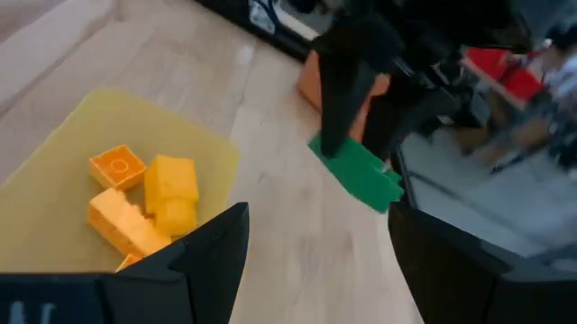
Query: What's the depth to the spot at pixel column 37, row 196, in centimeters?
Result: around 21.5 centimeters
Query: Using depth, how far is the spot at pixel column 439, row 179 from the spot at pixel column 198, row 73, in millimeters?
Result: around 2551 millimeters
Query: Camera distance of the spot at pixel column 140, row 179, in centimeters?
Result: around 25.1 centimeters
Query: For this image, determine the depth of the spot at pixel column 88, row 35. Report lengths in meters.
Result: around 0.330 meters
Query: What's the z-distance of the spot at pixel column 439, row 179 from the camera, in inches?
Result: around 98.3 inches
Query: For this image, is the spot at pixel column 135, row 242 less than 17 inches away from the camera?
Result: yep
